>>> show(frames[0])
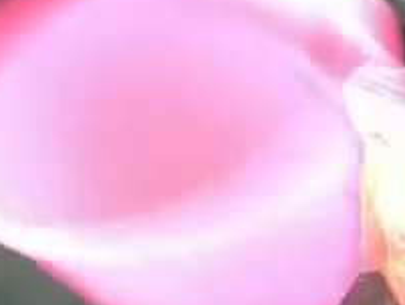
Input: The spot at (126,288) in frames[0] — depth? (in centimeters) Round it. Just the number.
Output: 19
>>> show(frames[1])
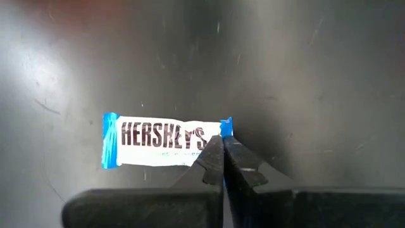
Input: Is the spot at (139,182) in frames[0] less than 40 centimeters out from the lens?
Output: Yes.
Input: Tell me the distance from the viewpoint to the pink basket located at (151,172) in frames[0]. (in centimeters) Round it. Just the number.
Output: 30
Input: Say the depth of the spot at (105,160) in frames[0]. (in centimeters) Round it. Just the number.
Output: 29
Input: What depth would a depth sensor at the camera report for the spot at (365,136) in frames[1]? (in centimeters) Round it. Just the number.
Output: 12
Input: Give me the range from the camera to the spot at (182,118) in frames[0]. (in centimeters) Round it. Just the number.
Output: 30
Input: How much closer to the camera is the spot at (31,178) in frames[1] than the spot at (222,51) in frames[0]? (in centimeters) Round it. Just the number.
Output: 10
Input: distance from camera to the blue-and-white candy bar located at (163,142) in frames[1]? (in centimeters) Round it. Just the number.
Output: 13
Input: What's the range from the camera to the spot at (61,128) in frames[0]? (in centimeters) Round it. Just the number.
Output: 27
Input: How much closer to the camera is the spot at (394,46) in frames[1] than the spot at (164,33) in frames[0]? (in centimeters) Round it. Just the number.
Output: 17
